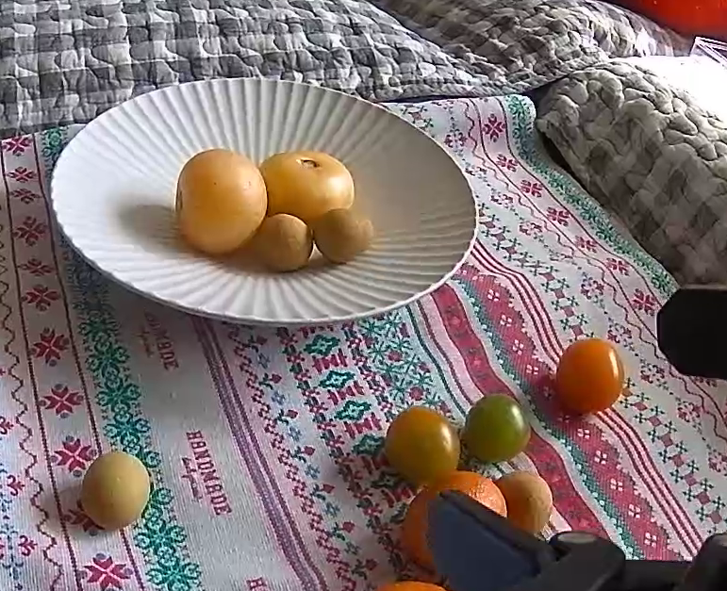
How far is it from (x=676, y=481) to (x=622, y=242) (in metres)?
0.174

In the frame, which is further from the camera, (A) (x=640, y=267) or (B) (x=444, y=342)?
(A) (x=640, y=267)

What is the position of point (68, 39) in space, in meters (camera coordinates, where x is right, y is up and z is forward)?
(-0.187, 0.173, 0.413)

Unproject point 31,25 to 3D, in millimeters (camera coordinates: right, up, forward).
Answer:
(-215, 187, 412)

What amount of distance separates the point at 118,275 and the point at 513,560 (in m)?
0.215

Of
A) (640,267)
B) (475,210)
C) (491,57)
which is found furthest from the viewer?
(491,57)

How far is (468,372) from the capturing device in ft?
1.069

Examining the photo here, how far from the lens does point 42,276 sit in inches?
12.49

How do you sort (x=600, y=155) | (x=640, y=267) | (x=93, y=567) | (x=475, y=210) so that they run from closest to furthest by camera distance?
(x=93, y=567)
(x=475, y=210)
(x=640, y=267)
(x=600, y=155)

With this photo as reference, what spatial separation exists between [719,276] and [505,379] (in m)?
0.182

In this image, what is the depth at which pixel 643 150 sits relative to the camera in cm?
45.1

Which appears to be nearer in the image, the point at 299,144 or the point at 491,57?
the point at 299,144

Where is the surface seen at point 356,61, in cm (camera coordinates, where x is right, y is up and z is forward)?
(0.0, 16.2, 47.2)

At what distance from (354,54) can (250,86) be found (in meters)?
0.095

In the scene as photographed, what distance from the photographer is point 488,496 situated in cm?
23.9

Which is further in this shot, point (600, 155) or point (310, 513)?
point (600, 155)

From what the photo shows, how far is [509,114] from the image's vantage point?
474 mm

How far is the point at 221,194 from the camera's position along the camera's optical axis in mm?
319

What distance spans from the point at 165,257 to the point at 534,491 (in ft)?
0.632

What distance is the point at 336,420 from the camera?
292mm

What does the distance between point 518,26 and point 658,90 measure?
0.126 meters

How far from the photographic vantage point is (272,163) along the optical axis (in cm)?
35.2

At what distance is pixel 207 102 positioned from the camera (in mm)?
403
